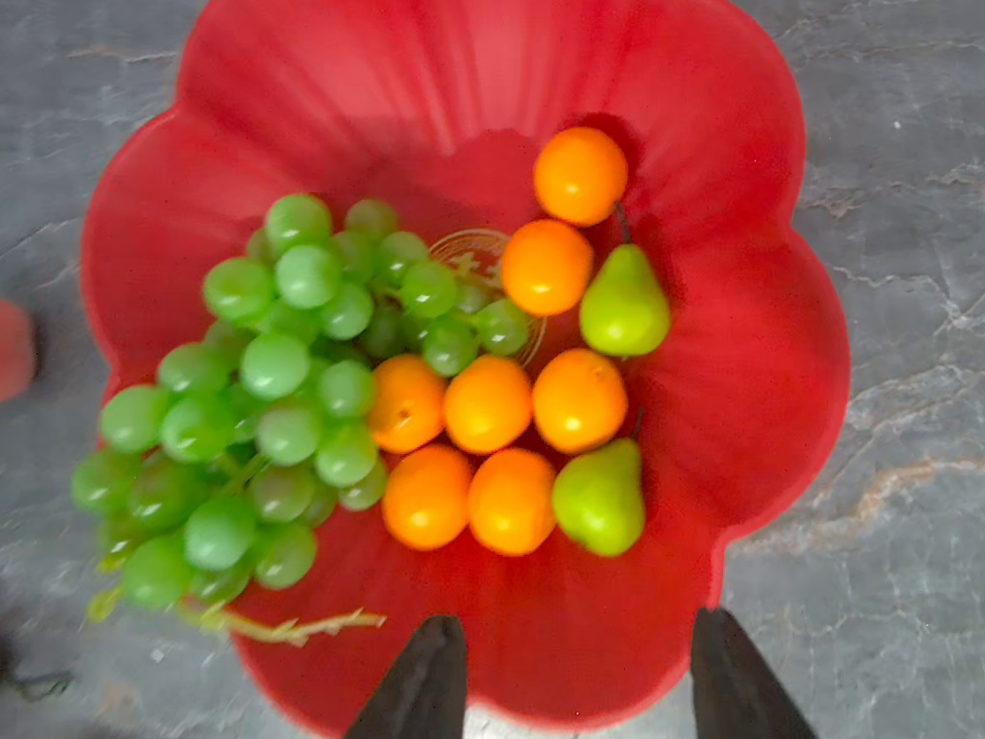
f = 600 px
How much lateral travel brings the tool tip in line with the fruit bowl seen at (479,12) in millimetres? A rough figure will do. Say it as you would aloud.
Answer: Thirty-one millimetres to the left.
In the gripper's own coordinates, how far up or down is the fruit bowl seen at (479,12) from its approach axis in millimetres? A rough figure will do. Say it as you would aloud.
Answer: Seventy-eight millimetres up.
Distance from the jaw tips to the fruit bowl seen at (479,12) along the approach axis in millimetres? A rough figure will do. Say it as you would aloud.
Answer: One hundred seventy-one millimetres.
